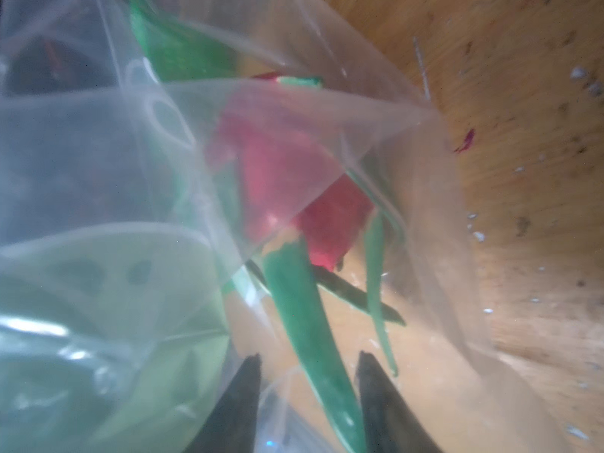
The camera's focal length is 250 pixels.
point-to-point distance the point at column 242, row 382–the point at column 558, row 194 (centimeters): 13
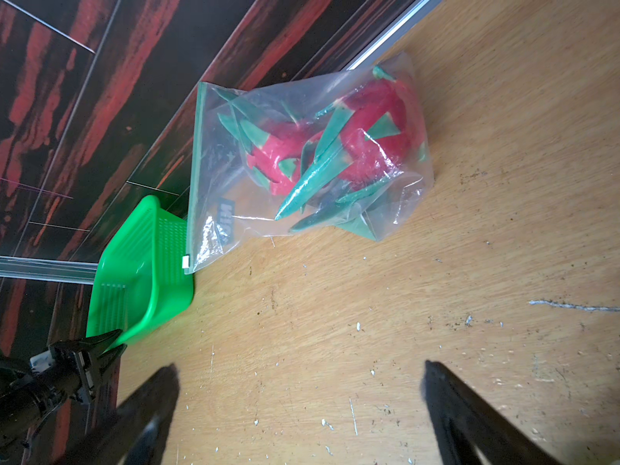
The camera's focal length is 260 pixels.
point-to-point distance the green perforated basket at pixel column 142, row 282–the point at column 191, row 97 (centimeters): 50
